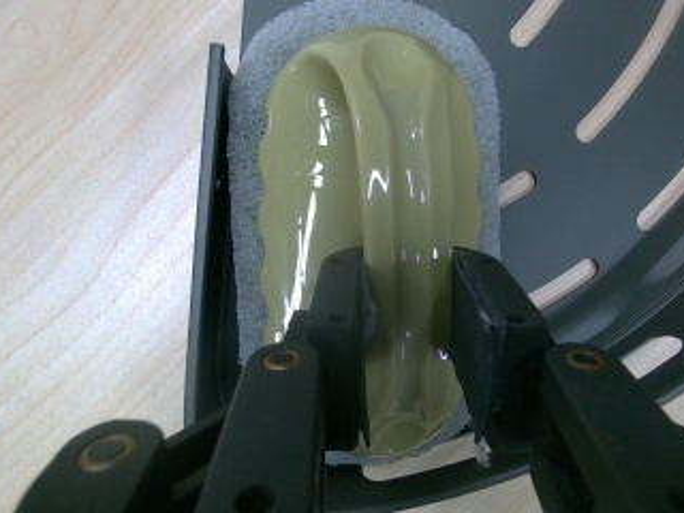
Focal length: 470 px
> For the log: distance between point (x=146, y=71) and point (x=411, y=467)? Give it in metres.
Best guess: 0.163 m.
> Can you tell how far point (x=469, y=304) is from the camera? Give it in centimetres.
Around 8.7 cm.
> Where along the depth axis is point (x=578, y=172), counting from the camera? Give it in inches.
I'd say 6.3 in.
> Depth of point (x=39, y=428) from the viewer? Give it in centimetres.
Point (x=39, y=428) sits about 16.1 cm away.
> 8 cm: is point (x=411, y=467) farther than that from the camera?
yep
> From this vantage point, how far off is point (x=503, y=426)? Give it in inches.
I'd estimate 3.1 in.
